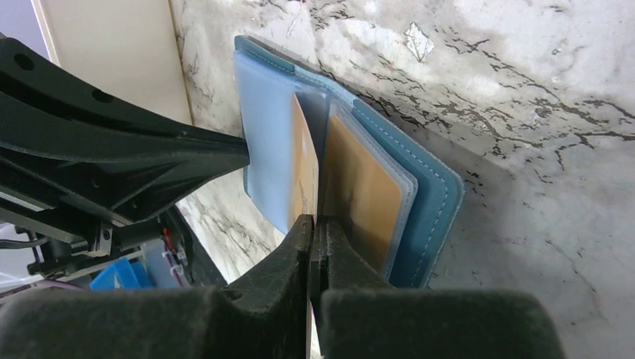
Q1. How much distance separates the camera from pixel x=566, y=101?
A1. 8 centimetres

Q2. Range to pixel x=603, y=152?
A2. 8 centimetres

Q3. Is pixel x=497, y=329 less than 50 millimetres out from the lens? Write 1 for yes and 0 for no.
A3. 1

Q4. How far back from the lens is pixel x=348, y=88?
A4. 15 centimetres

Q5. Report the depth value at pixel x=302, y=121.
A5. 15 centimetres

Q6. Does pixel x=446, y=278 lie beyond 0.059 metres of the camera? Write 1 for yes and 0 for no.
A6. 1

